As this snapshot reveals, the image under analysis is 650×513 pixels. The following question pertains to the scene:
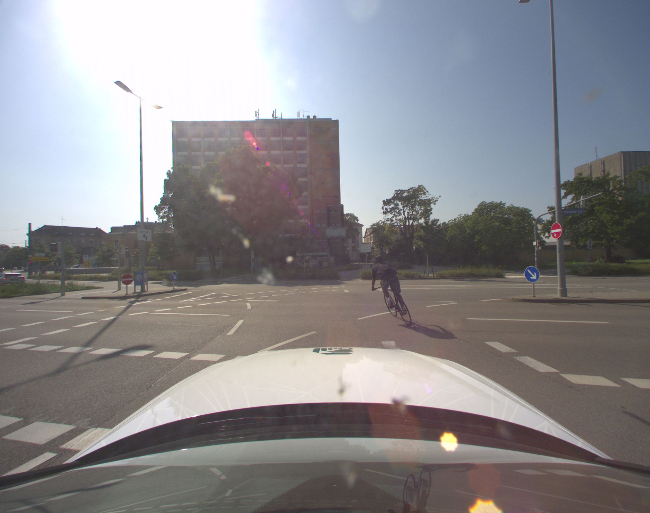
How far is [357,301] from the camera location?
9338 millimetres

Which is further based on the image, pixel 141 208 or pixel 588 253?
pixel 588 253

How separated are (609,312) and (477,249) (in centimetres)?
2633

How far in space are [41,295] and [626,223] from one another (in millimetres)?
51310

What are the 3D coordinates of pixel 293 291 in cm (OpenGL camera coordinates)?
(-202, -204, -1371)

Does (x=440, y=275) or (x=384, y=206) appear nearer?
(x=440, y=275)

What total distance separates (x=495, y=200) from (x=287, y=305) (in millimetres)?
32609

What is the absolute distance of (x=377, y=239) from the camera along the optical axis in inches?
2402

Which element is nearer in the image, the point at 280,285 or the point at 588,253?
the point at 280,285

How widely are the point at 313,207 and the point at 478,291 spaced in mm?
54420

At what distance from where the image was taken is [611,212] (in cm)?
2807

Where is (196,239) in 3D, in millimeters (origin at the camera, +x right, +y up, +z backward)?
(-17376, 1994, -31686)

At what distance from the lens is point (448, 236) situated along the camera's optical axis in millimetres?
29259

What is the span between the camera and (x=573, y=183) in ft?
102

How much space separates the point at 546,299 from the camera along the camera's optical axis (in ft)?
27.9

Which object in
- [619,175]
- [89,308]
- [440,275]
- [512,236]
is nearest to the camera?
[89,308]

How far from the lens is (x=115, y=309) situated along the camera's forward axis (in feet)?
29.9

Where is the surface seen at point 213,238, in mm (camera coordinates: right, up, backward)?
(-15612, 2234, -32678)

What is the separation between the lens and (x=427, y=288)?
13.9 metres

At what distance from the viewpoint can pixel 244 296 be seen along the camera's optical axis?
11.9m

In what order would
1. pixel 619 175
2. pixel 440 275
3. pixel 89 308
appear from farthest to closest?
1. pixel 619 175
2. pixel 440 275
3. pixel 89 308

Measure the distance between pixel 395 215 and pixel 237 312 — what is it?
5255 cm

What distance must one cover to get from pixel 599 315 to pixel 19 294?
1097 inches
